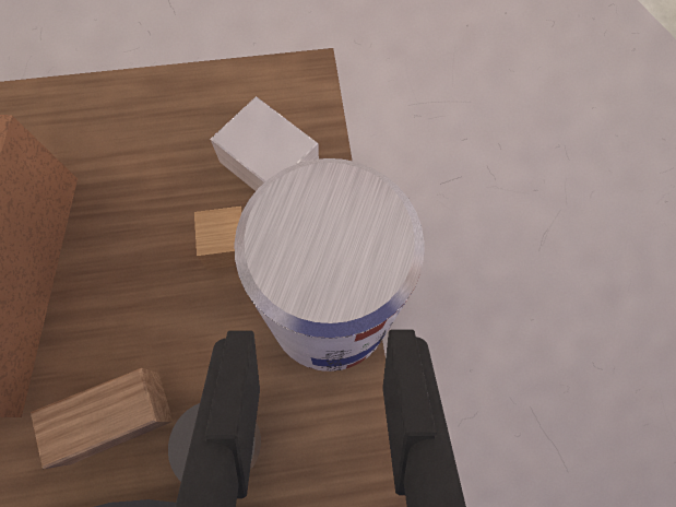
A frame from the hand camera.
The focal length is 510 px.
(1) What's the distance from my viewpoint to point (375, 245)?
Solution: 17.1 centimeters.
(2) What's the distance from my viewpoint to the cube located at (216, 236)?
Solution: 27.4 centimeters.
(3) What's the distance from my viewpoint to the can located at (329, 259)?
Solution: 17.0 centimeters.
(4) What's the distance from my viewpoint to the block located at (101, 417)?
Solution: 24.1 centimeters.
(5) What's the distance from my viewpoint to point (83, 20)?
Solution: 35.1 centimeters.
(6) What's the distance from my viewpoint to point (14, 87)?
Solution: 33.2 centimeters.
